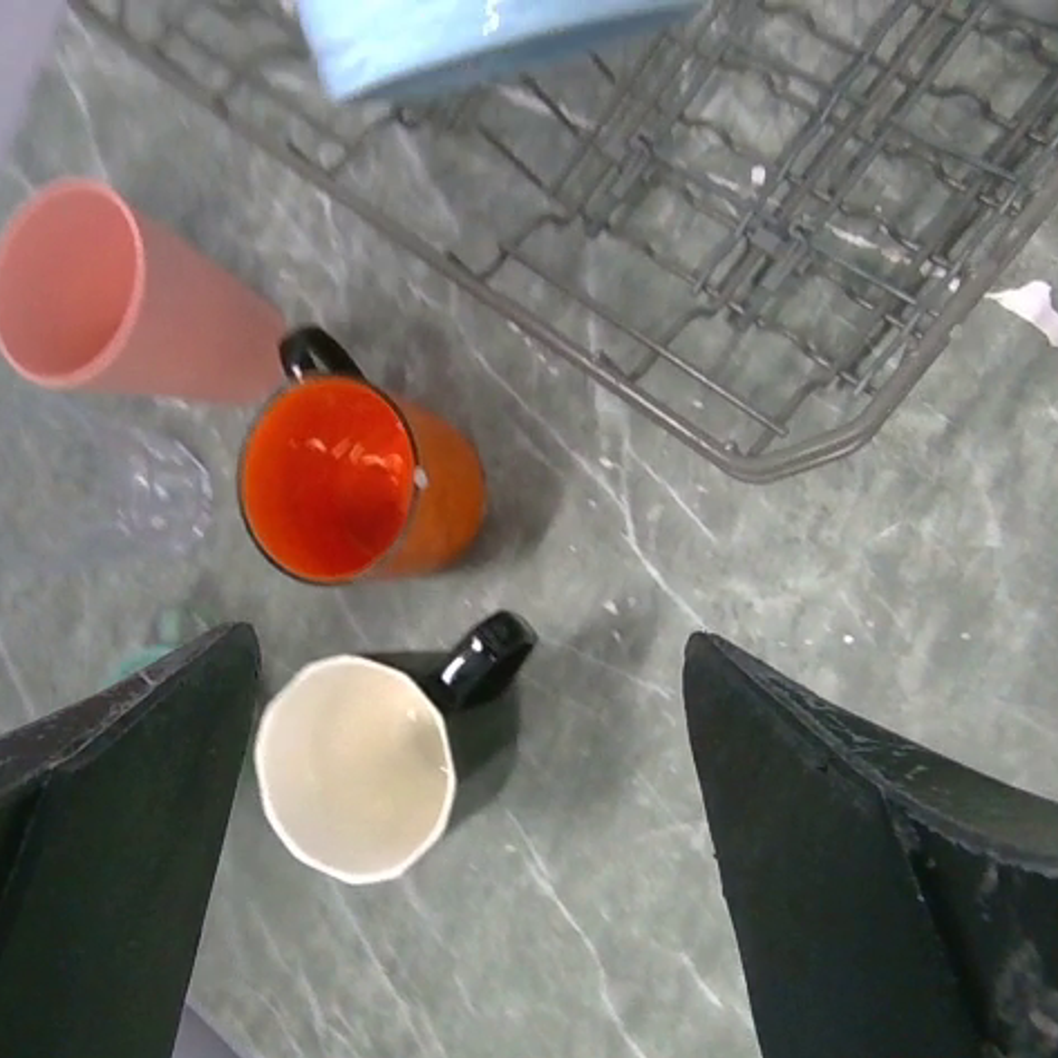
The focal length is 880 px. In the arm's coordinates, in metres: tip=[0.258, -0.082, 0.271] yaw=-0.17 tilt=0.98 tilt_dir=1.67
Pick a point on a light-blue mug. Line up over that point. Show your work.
Light-blue mug: pixel (397, 50)
Where the gripper would land: (705, 616)
Offset right in the image ≈ -0.025 m
Offset up in the image ≈ 0.122 m
Image right, in the arm's axes = (cos(yaw), sin(yaw)) = (cos(-0.17), sin(-0.17)) = (0.986, -0.169)
Image up, in the arm's axes = (-sin(yaw), cos(yaw)) = (0.169, 0.986)
Move = offset right * image right + offset up * image up = -0.025 * (0.986, -0.169) + 0.122 * (0.169, 0.986) = (-0.004, 0.125) m
New position = tip + move = (0.258, -0.082) + (-0.004, 0.125) = (0.254, 0.043) m
Distance to move = sqrt((-0.004)^2 + 0.125^2) = 0.125 m
Lined up already (within 0.02 m)? 0.125 >= 0.02, so no
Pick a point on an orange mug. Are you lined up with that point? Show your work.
Orange mug: pixel (361, 486)
Where the gripper would land: (705, 616)
Offset right in the image ≈ -0.167 m
Offset up in the image ≈ 0.064 m
Image right, in the arm's axes = (cos(yaw), sin(yaw)) = (cos(-0.17), sin(-0.17)) = (0.986, -0.169)
Image up, in the arm's axes = (-sin(yaw), cos(yaw)) = (0.169, 0.986)
Move = offset right * image right + offset up * image up = -0.167 * (0.986, -0.169) + 0.064 * (0.169, 0.986) = (-0.154, 0.091) m
New position = tip + move = (0.258, -0.082) + (-0.154, 0.091) = (0.104, 0.009) m
Distance to move = sqrt((-0.154)^2 + 0.091^2) = 0.179 m
Lined up (within 0.02 m)? 0.179 >= 0.02, so no
